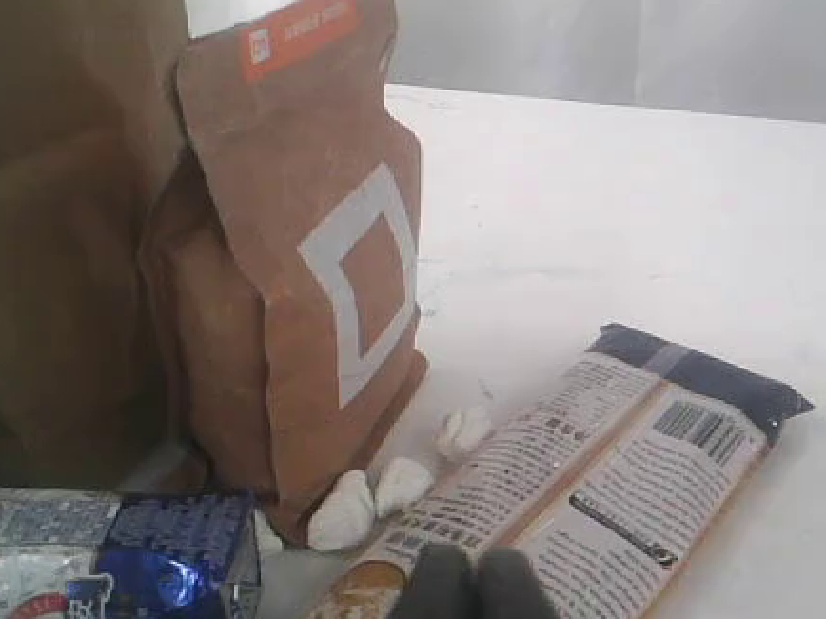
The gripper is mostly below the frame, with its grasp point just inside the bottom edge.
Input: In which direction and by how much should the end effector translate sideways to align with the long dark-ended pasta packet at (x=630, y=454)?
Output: 6.3 centimeters right, more or less.
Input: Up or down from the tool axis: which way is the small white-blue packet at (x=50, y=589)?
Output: Move the gripper down.
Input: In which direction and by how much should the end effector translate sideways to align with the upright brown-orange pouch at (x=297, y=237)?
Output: 5.4 centimeters left, more or less.
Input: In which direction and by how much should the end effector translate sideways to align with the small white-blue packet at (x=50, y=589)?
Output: 12.0 centimeters left, more or less.
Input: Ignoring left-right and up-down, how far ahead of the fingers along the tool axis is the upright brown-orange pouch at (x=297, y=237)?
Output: Looks like 19.3 centimeters.
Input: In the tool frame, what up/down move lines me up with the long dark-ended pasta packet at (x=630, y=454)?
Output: Go 8.6 centimeters down.
